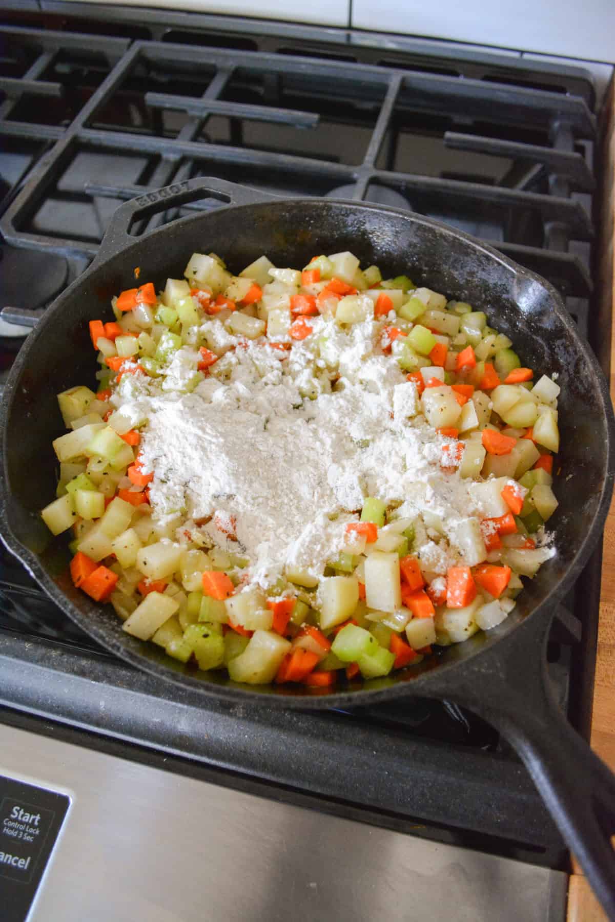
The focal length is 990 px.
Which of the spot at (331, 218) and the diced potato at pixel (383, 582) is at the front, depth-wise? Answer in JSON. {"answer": "diced potato at pixel (383, 582)"}
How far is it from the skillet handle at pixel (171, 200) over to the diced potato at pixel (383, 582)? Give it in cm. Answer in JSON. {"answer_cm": 25.4}
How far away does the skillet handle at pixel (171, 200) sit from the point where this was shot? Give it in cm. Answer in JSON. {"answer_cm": 57.0}
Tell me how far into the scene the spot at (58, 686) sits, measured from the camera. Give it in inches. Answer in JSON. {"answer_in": 18.2}
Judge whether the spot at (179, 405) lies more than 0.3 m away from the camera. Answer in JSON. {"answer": true}
